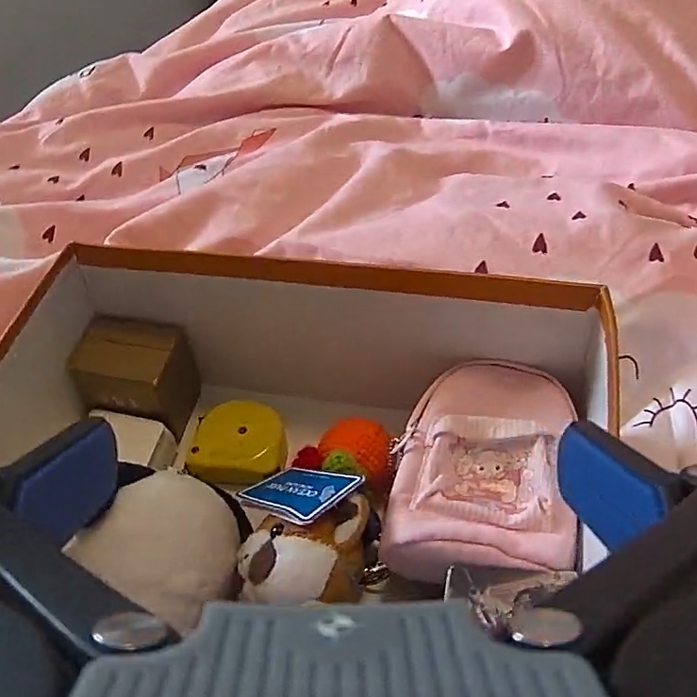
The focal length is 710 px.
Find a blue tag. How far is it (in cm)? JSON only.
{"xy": [302, 494], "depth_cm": 31.0}
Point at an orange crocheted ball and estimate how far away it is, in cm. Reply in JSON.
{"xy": [357, 439], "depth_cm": 35.5}
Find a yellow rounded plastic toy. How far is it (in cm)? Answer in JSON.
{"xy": [240, 443], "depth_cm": 38.3}
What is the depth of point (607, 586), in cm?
6.3
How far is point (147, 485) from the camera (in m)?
0.298
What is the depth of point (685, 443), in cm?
36.0
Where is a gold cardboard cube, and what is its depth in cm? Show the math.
Pixel: (136, 368)
Opposite edges: (120, 414), (154, 322)
Apparent size = √((154 - 120)² + (414 - 322)²) = 98 px
Real size ≈ 5.7 cm
Distance = focal length × real size / apparent size = 710 × 5.7 / 98 = 41.3 cm
